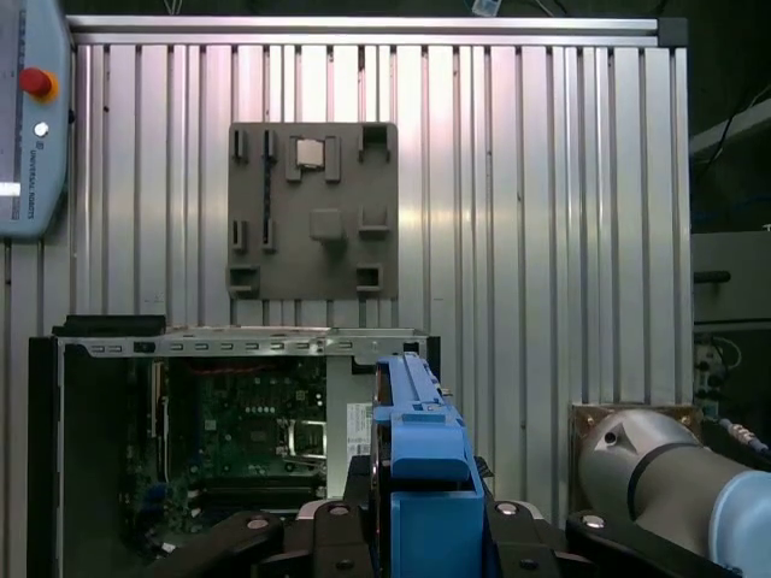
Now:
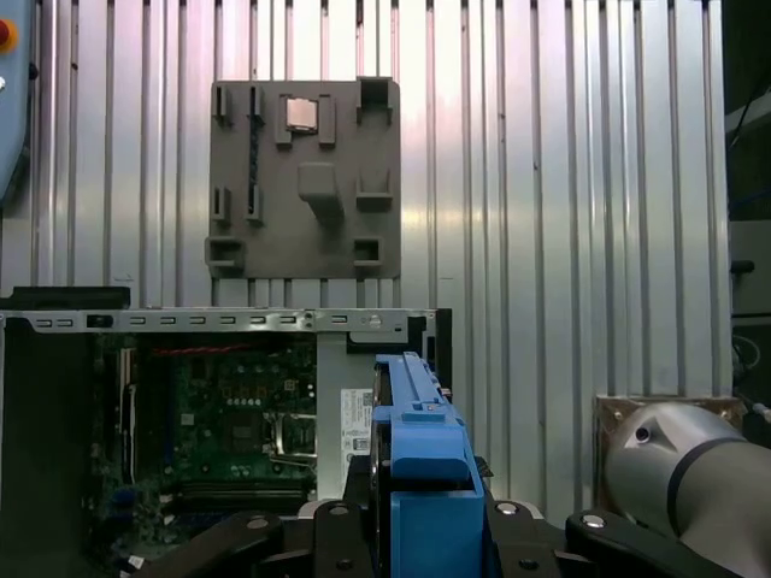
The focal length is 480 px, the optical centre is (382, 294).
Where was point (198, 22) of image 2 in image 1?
[216, 67]
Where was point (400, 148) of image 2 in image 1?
[398, 182]
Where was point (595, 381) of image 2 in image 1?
[571, 389]
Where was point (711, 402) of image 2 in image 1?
[672, 409]
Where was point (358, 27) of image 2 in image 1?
[360, 72]
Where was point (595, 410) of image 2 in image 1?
[570, 415]
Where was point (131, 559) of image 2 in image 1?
[164, 545]
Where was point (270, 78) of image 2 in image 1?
[281, 120]
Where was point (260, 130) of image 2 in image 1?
[273, 168]
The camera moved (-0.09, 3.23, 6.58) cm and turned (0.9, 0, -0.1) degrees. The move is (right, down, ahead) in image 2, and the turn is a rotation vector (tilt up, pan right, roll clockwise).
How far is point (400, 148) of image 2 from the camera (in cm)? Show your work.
In image 1: (398, 182)
Lens distortion: small
Corrected for the turn = (398, 182) rotated by (-0.9, 0, 0.1) degrees = (398, 190)
Shift in y = 190 − 148 = 42 px
Pixels from centre = 190 − 294 = -104 px
Depth = (focal length × move down − pixels from centre × move ahead) ÷ shift = (480 × 3.23 − (-104) × 6.58) ÷ 42 = (1550.4 − (-684.32)) ÷ 42 = 2234.72 ÷ 42 = 53.2 cm
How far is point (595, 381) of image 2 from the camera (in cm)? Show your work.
In image 1: (571, 389)
Lens distortion: small
Corrected for the turn = (571, 389) rotated by (-0.9, 0, 0.1) degrees = (571, 397)
Shift in x = 571 − 595 = -24 px
Pixels from centre = 571 − 382 = 189 px
Depth = (focal length × move right − pixels from centre × move ahead) ÷ shift = (480 × (-0.09) − 189 × 6.58) ÷ (-24) = (-43.2 − 1243.62) ÷ (-24) = -1286.82 ÷ (-24) = 53.6 cm
